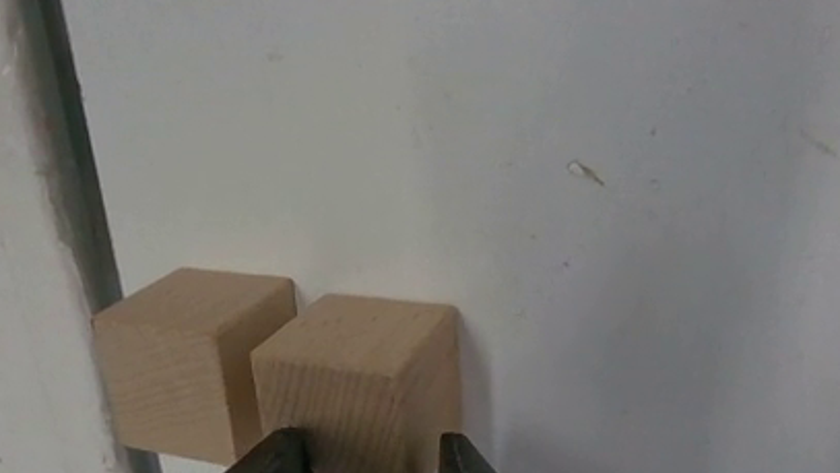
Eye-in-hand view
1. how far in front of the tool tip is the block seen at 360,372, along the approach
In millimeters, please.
6
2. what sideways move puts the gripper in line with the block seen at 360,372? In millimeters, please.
left 1
